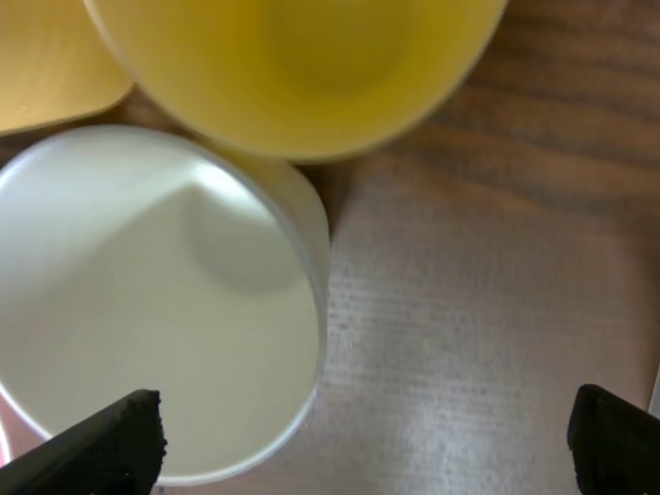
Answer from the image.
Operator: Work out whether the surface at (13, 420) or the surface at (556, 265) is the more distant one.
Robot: surface at (556, 265)
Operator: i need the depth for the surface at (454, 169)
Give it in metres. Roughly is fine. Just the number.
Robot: 0.16
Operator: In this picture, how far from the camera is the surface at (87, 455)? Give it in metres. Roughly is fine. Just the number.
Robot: 0.07
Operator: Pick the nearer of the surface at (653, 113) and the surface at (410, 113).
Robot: surface at (410, 113)
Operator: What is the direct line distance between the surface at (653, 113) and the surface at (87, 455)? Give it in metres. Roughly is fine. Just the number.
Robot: 0.18
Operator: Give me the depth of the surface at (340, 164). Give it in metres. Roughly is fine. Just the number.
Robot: 0.17
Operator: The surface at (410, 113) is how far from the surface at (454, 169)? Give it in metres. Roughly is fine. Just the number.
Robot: 0.09
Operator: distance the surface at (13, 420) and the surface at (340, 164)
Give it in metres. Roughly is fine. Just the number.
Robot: 0.12
